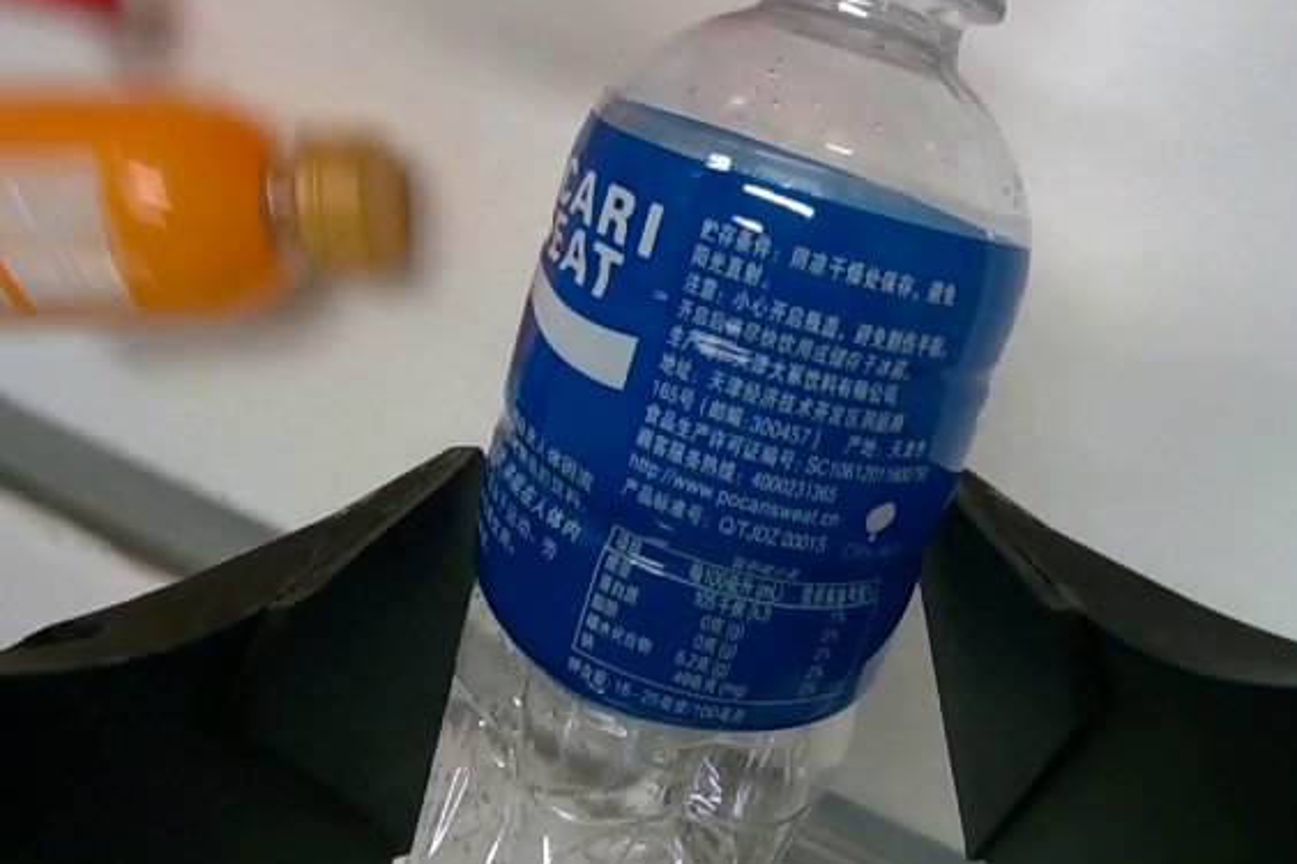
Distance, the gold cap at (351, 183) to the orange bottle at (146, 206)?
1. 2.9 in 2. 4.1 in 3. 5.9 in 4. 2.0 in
4

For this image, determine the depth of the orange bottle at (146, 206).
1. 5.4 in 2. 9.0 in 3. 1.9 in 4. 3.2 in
2

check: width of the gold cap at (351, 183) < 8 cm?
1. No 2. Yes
2

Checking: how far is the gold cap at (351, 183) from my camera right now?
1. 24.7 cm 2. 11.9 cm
1

